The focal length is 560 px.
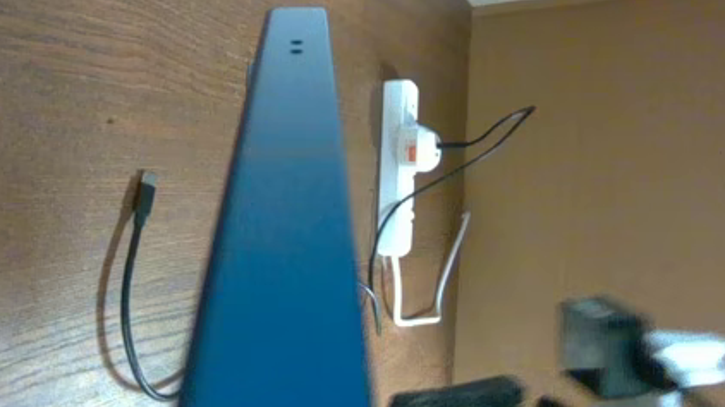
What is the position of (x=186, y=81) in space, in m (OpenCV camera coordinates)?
(-0.115, -0.079, 0.357)

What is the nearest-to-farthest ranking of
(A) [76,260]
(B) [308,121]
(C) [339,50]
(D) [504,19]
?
1. (B) [308,121]
2. (A) [76,260]
3. (C) [339,50]
4. (D) [504,19]

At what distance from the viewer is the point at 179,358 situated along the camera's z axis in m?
0.36

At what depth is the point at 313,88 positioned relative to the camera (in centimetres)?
10.1

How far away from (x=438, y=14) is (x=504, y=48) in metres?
0.22

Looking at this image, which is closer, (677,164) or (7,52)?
(7,52)

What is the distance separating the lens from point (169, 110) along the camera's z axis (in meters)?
0.34

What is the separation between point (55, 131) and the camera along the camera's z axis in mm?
269

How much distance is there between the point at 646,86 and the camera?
92.7 centimetres

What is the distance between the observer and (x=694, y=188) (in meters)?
0.90

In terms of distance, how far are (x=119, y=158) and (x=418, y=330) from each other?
61.7cm

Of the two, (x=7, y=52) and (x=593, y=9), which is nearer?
(x=7, y=52)

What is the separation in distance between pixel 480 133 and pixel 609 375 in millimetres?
797

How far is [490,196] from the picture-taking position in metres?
1.03

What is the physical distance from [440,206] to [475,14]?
37.6 cm

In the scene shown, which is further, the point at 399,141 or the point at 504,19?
the point at 504,19

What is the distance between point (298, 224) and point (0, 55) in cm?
24.2

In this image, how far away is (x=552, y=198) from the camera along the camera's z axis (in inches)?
38.68

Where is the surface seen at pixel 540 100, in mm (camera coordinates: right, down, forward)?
(299, -174, 997)

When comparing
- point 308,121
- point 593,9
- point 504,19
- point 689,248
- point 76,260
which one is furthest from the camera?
point 504,19

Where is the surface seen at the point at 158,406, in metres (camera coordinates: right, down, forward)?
(-0.131, 0.131, 0.341)

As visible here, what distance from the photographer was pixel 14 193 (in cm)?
24.9

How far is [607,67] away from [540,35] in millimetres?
124
